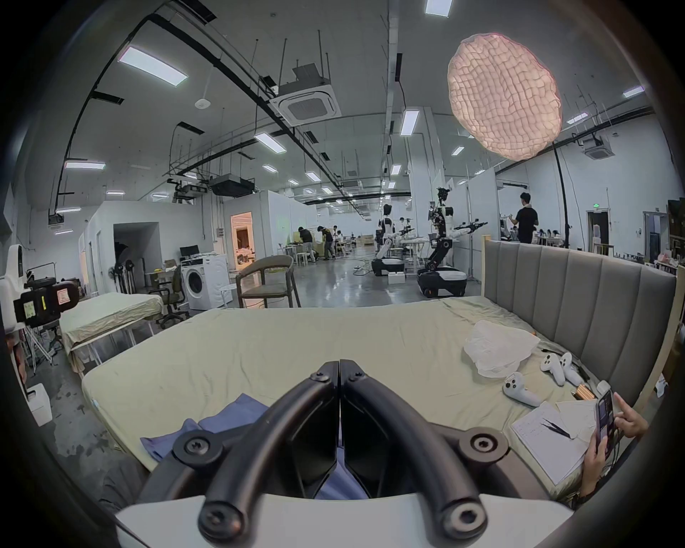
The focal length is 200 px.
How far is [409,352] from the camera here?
0.675 metres

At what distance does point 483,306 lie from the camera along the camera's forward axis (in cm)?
93.3

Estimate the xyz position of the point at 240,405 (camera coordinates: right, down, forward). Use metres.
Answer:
(-0.284, 0.365, 0.442)

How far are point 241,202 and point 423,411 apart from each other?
8668 millimetres

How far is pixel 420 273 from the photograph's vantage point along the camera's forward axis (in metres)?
2.849

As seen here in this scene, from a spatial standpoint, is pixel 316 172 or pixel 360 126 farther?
pixel 316 172

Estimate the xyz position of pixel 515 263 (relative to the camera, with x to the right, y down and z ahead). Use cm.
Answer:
(82.9, -5.5, 74.2)

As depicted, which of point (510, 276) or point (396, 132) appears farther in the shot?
point (396, 132)

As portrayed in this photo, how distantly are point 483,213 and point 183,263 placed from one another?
4.824m

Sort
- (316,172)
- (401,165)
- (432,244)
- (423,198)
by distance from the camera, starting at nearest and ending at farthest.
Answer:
(432,244) < (423,198) < (401,165) < (316,172)

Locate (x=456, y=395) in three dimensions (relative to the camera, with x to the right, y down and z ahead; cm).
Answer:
(30.4, 32.4, 42.4)

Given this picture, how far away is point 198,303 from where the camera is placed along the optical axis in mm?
2750

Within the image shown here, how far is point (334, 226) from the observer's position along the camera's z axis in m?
7.992

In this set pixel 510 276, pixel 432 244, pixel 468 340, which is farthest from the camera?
pixel 432 244

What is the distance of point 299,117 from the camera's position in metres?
2.979

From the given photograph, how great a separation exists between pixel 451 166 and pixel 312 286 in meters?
7.889

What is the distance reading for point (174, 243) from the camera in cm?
579.3

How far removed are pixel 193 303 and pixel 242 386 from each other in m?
3.128

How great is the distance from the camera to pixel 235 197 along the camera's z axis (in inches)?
284.33

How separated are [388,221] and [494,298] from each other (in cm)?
342.8

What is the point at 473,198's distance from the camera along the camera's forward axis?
2787 millimetres

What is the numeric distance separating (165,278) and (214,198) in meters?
5.912

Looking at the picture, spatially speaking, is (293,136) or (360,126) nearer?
(293,136)
